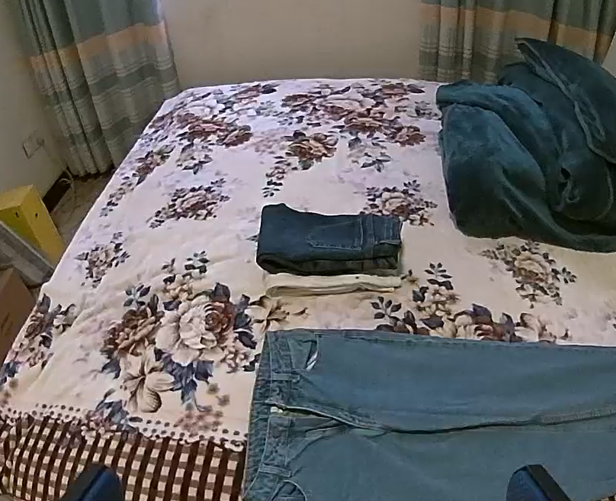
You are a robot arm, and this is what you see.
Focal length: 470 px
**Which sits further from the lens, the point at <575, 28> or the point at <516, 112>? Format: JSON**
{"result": "point at <575, 28>"}

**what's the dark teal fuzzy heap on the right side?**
it's a bunched-up plush blanket.

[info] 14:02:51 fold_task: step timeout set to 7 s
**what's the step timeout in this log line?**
7 seconds

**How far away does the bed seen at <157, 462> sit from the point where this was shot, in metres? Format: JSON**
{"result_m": 0.69}

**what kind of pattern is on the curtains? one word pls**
striped

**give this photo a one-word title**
laundry

